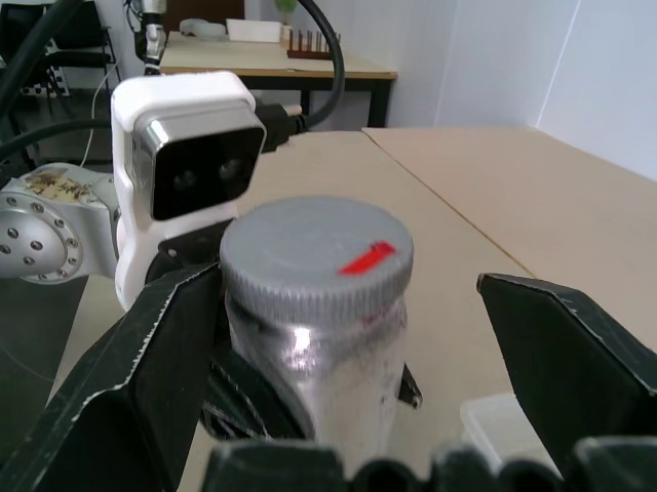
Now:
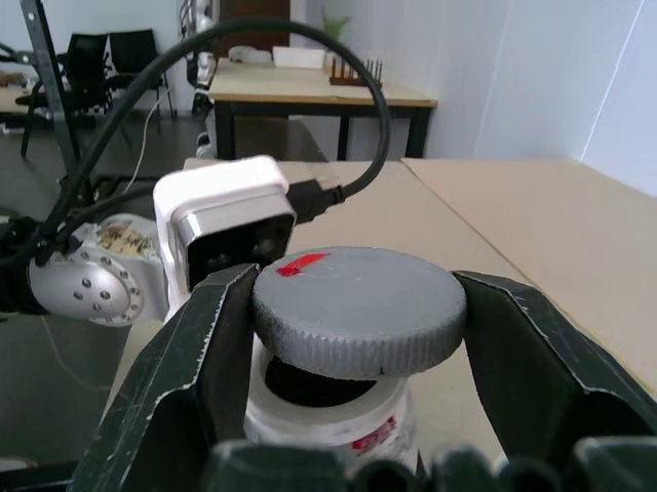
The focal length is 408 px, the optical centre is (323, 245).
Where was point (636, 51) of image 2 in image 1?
[587, 17]
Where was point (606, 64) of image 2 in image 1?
[558, 30]
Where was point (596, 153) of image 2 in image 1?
[551, 119]
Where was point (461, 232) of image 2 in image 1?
[424, 196]
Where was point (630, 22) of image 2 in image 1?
out of view
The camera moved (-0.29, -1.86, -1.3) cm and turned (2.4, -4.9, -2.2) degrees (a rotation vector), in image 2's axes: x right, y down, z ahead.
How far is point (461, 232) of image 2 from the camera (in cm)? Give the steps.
Match in image 1: (424, 196)
Lens distortion: small
Without the rotation = (424, 196) rotated by (-2.4, 4.9, 2.2) degrees = (463, 217)
Parallax in y = 217 - 232 = -15 px
Pixels from centre = 217 - 245 = -28 px
Depth = (focal length · move down - pixels from centre · move ahead) / parallax = (408 · (-1.86) - (-28) · (-1.3)) / (-15) = (-758.88 - 36.4) / (-15) = -795.28 / (-15) = 53.0 cm
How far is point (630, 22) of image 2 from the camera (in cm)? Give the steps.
Match in image 1: out of view, so can't triangulate
Estimated depth ≈ 71.1 cm
